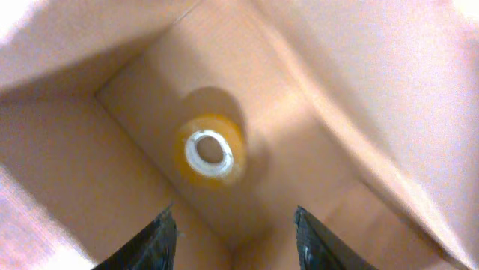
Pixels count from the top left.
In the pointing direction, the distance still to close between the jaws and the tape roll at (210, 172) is 97 mm.
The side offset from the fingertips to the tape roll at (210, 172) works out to 22 mm to the left.
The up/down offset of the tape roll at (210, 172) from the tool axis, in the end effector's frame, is 40 mm down.
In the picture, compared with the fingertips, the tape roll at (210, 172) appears higher.
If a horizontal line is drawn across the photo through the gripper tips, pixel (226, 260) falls below it.
